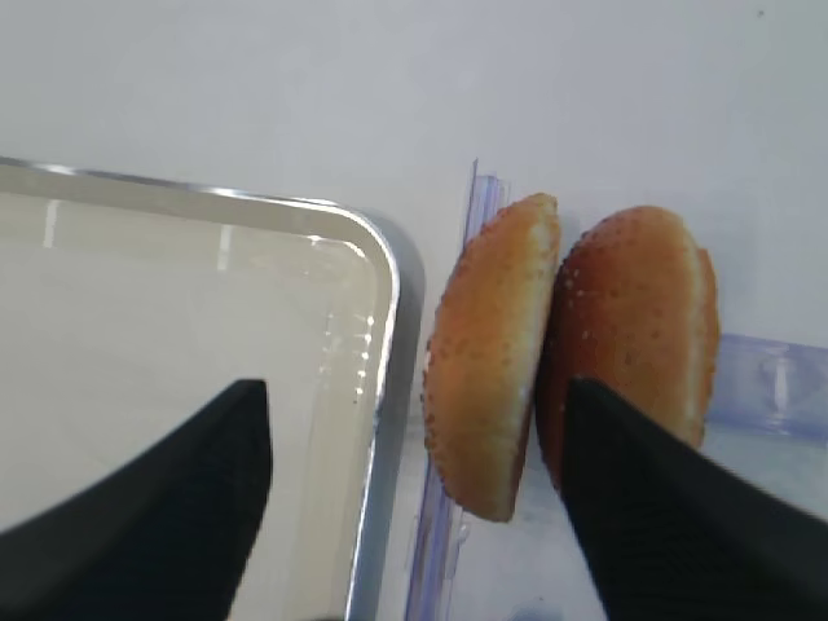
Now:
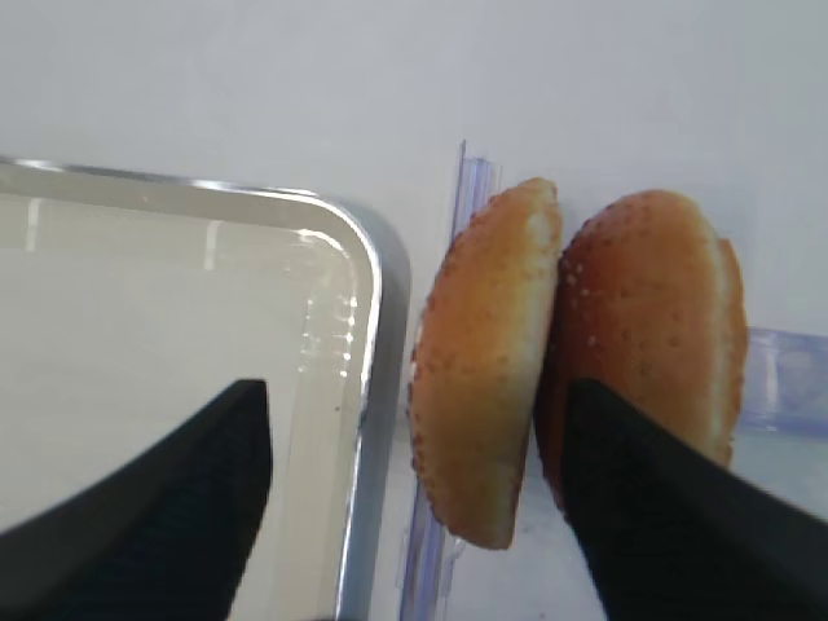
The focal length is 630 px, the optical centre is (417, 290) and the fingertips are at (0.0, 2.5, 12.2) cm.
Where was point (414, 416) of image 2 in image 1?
[428, 398]
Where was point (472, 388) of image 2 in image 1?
[479, 370]
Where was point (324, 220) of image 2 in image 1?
[346, 228]
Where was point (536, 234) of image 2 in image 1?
[537, 241]
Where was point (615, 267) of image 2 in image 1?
[606, 271]
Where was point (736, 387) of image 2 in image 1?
[709, 375]
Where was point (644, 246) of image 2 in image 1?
[632, 253]
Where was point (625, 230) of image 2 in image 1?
[616, 240]
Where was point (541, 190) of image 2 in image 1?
[543, 204]
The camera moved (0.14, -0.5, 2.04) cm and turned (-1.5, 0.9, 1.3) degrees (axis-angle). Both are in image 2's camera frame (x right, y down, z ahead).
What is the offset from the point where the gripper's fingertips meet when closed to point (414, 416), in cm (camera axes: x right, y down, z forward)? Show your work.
Same point in image 1: (428, 398)
Lens distortion: small
With the camera's turn undone = (428, 398) rotated by (1.5, -0.9, -1.3) degrees = (420, 381)
Disparity in y = 381 − 416 = -35 px
Pixels from centre = 381 − 290 = 91 px
Depth = (focal length × move down − pixels from centre × move ahead) / disparity = (630 × (-0.5) − 91 × 2.04) / (-35) = (-315 − 185.64) / (-35) = -500.64 / (-35) = 14.3 cm
Right of the camera = (x − centre x) × depth / focal length = (414 − 417) × 14.3 / 630 = -0.1 cm
Down from the camera = (y − centre y) × depth / focal length = (416 − 290) × 14.3 / 630 = 2.9 cm
From the fingertips = (right, down, depth) − fingertips = (-0.1, 2.9, 14.3) − (0.0, 2.5, 12.2) = (-0.1, 0.4, 2.1) cm
Between the fingers? no
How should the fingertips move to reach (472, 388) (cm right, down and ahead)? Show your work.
Same point in image 1: (479, 370)
Lens distortion: small
With the camera's turn undone = (479, 370) rotated by (1.5, -0.9, -1.3) degrees = (470, 352)
Disparity in y = 352 − 388 = -36 px
Pixels from centre = 352 − 290 = 62 px
Depth = (focal length × move down − pixels from centre × move ahead) / disparity = (630 × (-0.5) − 62 × 2.04) / (-36) = (-315 − 126.48) / (-36) = -441.48 / (-36) = 12.3 cm
Right of the camera = (x − centre x) × depth / focal length = (472 − 417) × 12.3 / 630 = 1.1 cm
Down from the camera = (y − centre y) × depth / focal length = (388 − 290) × 12.3 / 630 = 1.9 cm
From the fingertips = (right, down, depth) − fingertips = (1.1, 1.9, 12.3) − (0.0, 2.5, 12.2) = (1.1, -0.6, 0.1) cm
Between the fingers? yes
